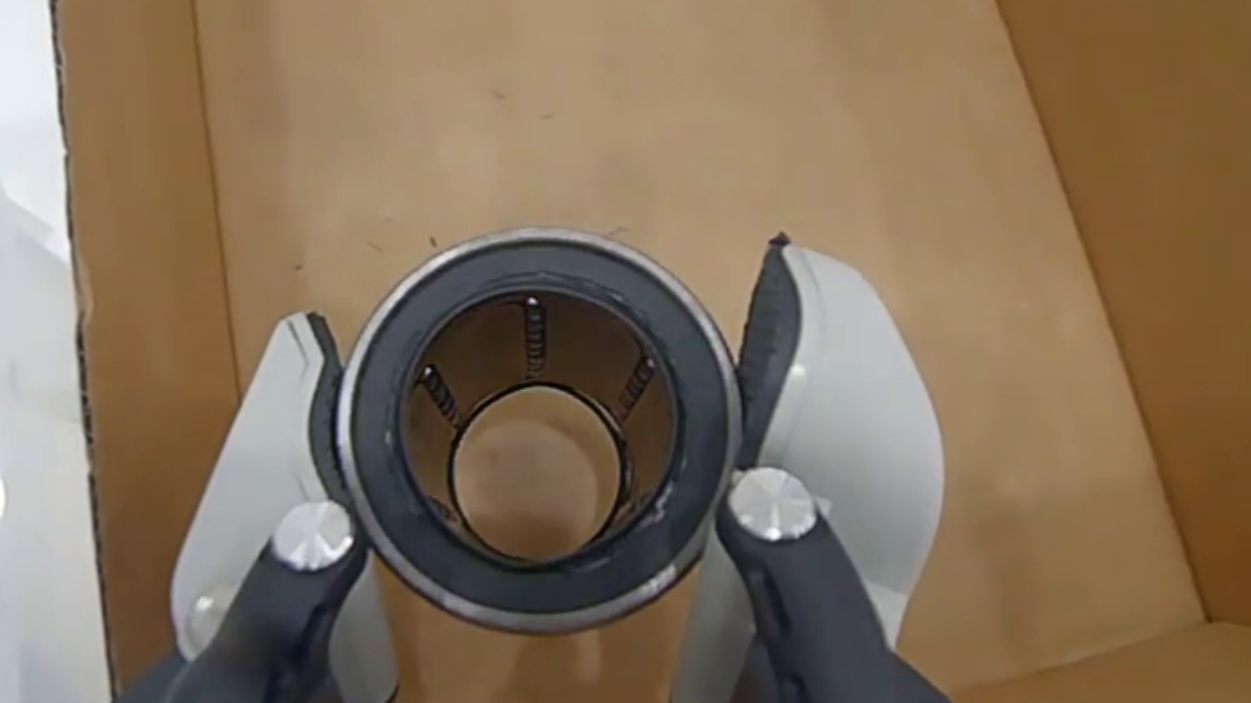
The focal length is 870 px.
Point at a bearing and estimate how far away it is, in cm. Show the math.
Location: (368, 442)
Opposite edges: (464, 621), (606, 243)
Apparent size = √((606 − 464)² + (621 − 243)²) = 404 px
True size ≈ 5.0 cm
Distance from the camera = focal length × true size / apparent size = 870 × 5.0 / 404 = 10.8 cm
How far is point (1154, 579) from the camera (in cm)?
18.2
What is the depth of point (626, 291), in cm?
11.2
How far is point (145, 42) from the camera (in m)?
0.18
